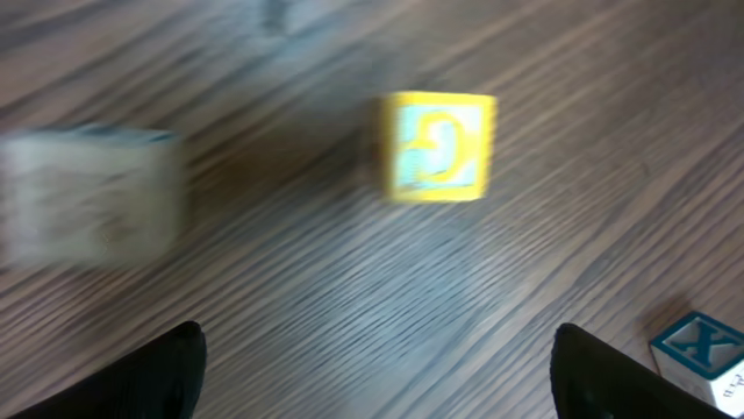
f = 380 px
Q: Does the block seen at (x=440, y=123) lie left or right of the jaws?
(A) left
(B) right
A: B
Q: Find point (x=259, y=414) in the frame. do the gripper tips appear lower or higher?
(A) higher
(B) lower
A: A
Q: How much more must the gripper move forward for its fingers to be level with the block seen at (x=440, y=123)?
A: 28 mm
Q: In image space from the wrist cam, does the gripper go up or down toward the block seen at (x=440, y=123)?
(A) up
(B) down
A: A
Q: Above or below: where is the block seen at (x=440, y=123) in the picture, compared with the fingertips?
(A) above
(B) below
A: A
